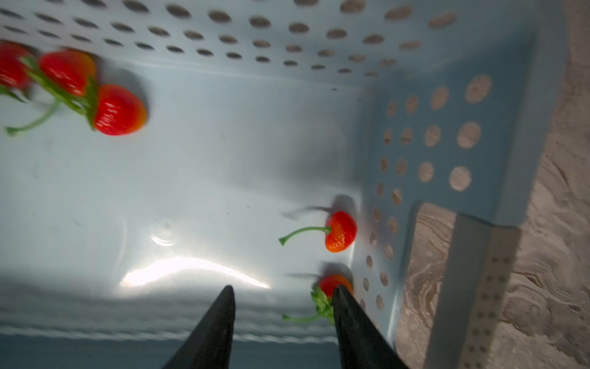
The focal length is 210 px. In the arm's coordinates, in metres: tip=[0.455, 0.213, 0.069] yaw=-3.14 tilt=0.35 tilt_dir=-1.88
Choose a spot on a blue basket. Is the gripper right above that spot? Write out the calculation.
Blue basket: at (371, 108)
Going straight down, the gripper lands at: (280, 246)
Gap right in the image ≈ 0.061 m
Gap up in the image ≈ 0.091 m
Image right, in the arm's axes = (cos(yaw), sin(yaw)) = (cos(-3.14), sin(-3.14)) = (-1.000, -0.002)
Image up, in the arm's axes = (-sin(yaw), cos(yaw)) = (0.002, -1.000)
Move = gap right × image right + gap up × image up = 0.061 × (-1.000, -0.002) + 0.091 × (0.002, -1.000) = (-0.061, -0.091) m
Goal = tip + move = (0.455, 0.213) + (-0.061, -0.091) = (0.394, 0.122) m
Distance to move = √((-0.061)² + (-0.091)²) = 0.110 m
Lined up (within 0.02 m)? 0.110 ≥ 0.02, so no
